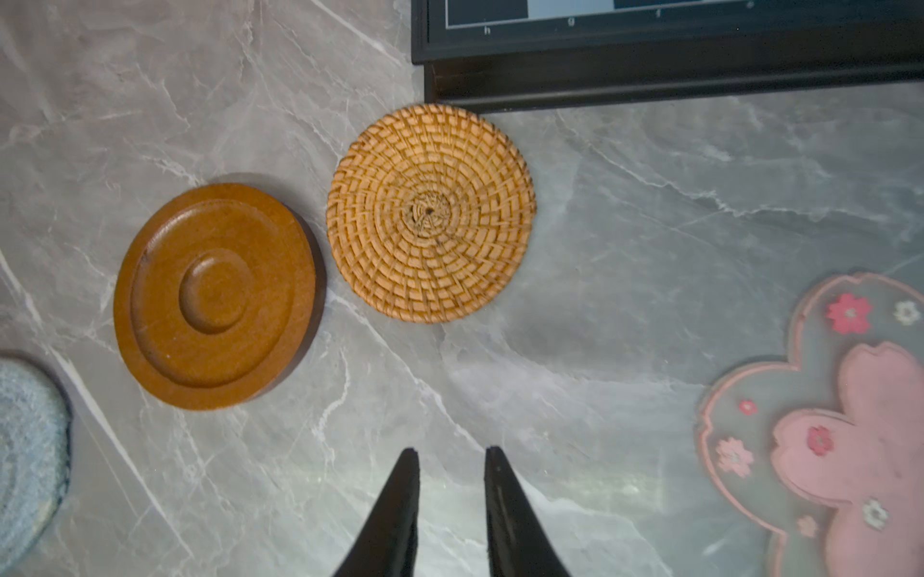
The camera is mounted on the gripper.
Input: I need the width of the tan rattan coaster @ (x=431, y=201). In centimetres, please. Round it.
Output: 11 cm
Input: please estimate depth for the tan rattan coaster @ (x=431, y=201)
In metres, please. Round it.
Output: 0.17 m
